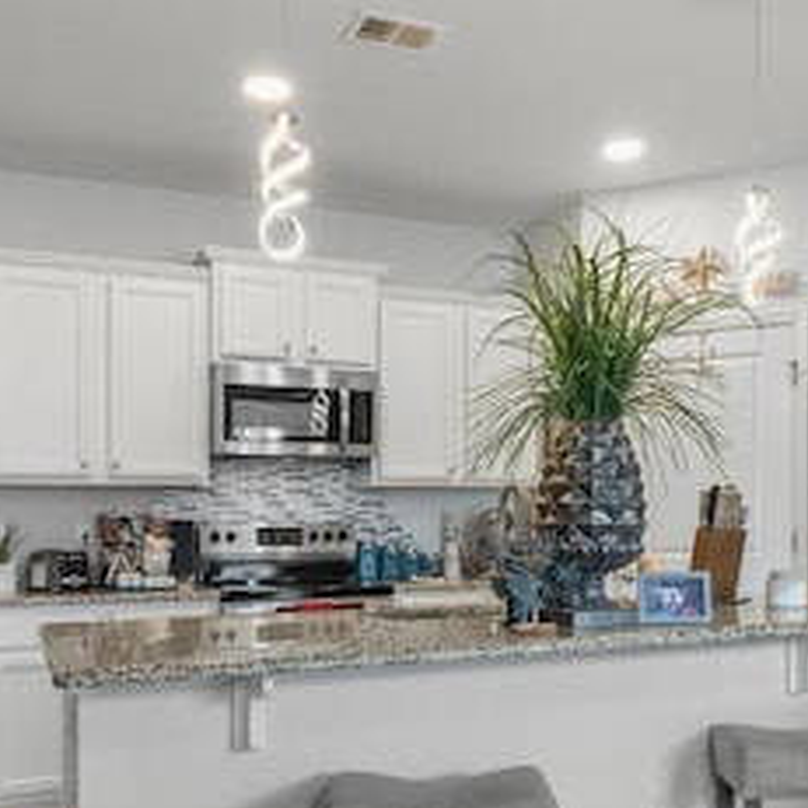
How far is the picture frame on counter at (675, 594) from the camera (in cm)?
261.1
